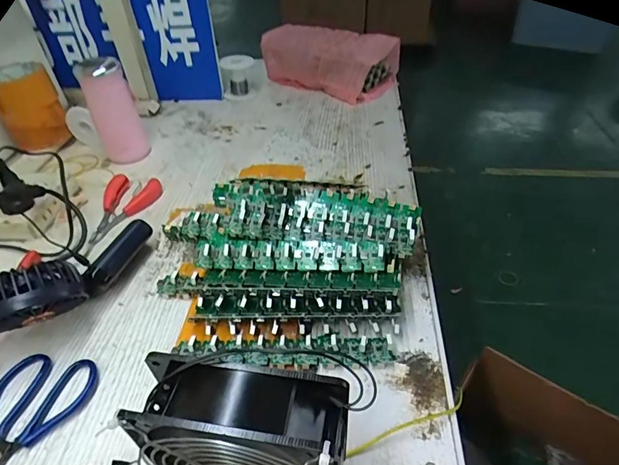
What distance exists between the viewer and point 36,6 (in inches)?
26.86

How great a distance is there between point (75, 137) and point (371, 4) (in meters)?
1.384

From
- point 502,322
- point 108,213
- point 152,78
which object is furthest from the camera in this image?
point 502,322

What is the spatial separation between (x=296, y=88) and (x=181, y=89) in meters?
0.206

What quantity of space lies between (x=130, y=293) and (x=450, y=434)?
0.336 metres

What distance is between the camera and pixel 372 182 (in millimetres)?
561

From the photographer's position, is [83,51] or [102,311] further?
[83,51]

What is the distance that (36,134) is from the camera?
61.5cm

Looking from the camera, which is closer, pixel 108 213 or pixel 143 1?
pixel 108 213

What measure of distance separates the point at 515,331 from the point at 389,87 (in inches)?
32.99

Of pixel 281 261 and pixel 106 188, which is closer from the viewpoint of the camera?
pixel 281 261

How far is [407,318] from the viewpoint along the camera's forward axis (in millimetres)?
403

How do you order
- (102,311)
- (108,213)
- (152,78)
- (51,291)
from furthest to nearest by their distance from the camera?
(152,78) > (108,213) > (102,311) > (51,291)

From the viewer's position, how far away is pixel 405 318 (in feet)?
1.320

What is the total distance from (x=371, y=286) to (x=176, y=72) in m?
0.561

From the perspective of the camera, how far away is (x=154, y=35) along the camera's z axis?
0.699 meters

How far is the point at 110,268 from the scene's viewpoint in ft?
1.387

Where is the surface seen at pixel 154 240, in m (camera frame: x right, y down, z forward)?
(-0.185, 0.009, 0.499)

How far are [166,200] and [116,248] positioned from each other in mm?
129

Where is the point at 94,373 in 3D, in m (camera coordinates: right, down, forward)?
(-0.191, 0.126, 0.369)

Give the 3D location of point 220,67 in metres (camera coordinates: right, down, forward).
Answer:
(-0.155, -0.286, 0.732)

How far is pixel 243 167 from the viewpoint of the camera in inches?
23.85

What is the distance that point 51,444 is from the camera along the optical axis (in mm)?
328
